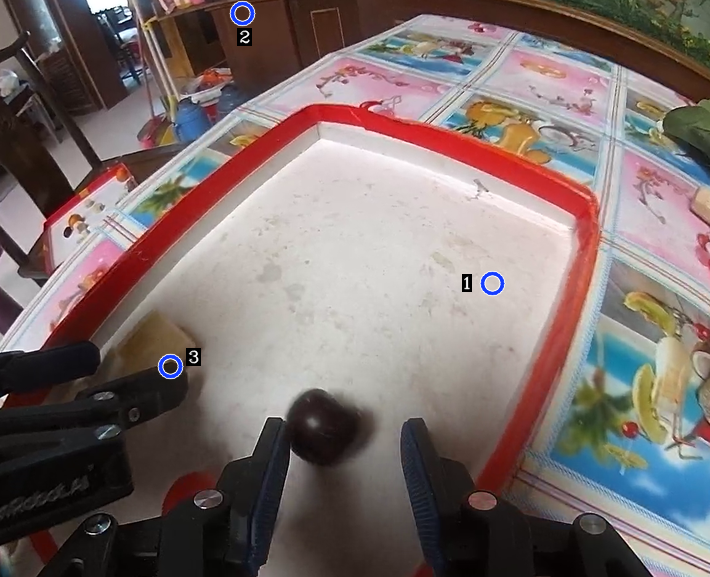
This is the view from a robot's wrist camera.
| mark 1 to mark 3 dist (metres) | 0.15 |
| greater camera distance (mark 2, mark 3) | mark 2 |
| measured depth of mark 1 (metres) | 0.17 |
